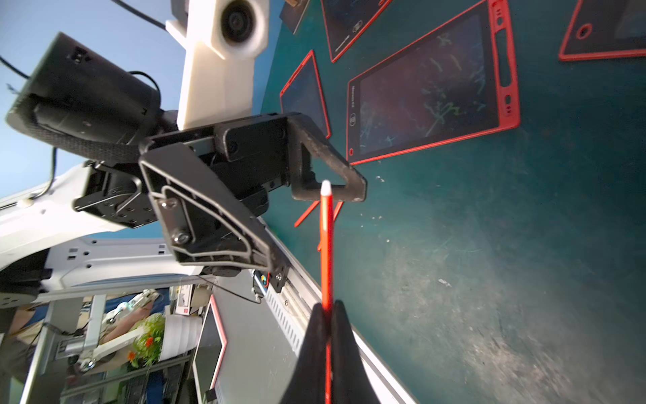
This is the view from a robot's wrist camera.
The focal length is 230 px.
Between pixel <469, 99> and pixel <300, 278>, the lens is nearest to pixel <469, 99>.
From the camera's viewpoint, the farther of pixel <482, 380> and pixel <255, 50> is pixel <482, 380>.
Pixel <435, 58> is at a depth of 0.286 m.
